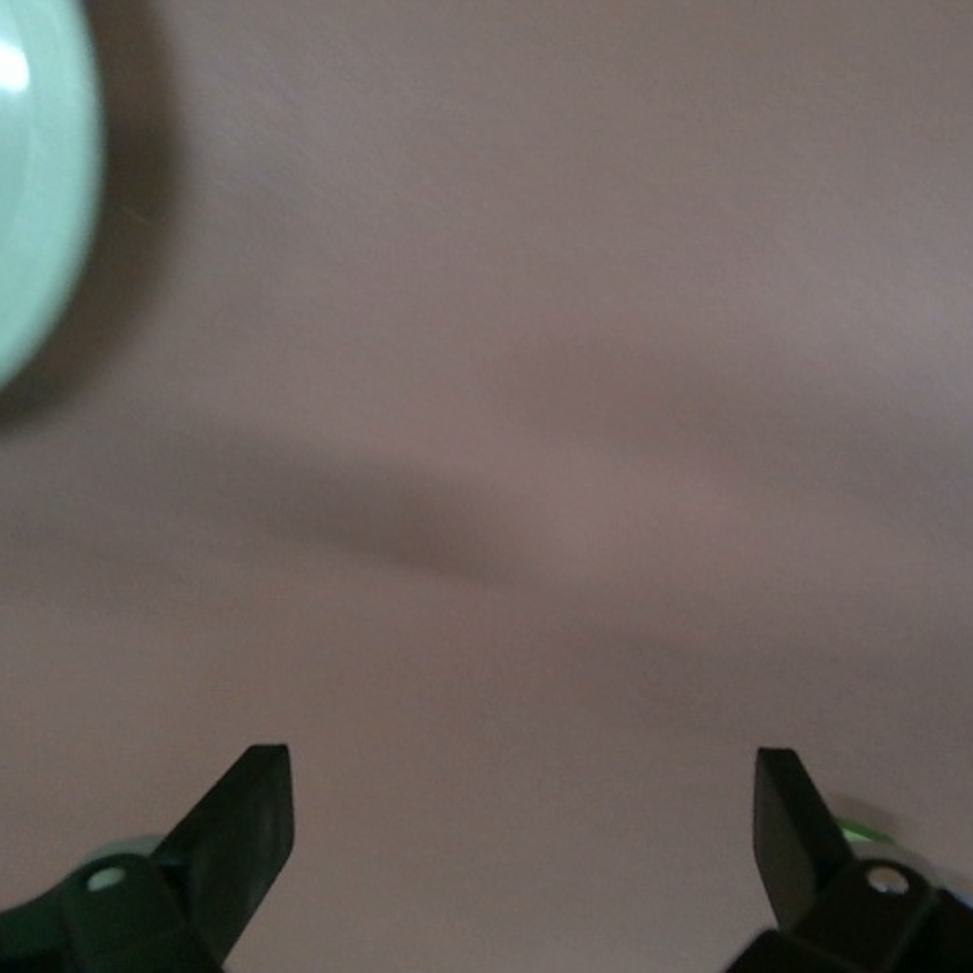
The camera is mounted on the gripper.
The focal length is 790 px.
To line up with the gripper, the green plate near (9, 106) should be shifted sideways, as seen in the image, to the right.
best vertical move in the frame to get away from the green plate near (9, 106): down
